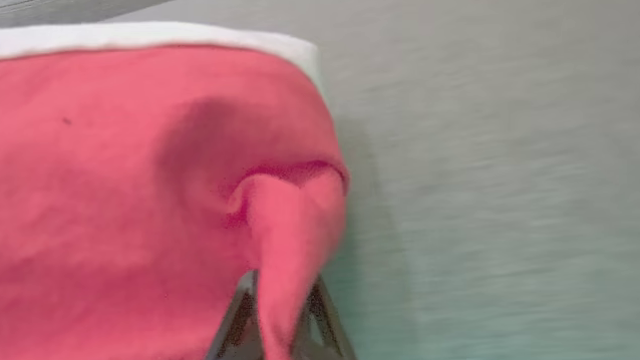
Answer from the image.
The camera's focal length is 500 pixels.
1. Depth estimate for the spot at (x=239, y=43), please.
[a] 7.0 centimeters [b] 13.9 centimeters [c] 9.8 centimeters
b
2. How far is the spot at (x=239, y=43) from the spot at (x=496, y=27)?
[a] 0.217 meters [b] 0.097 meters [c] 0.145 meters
b
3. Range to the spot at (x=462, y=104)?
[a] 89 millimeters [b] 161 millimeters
b
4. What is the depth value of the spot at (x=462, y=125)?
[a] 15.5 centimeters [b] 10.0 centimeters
a
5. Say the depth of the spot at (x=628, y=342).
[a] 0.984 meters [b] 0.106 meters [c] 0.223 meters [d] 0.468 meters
b
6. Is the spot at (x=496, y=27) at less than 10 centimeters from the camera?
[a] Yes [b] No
b
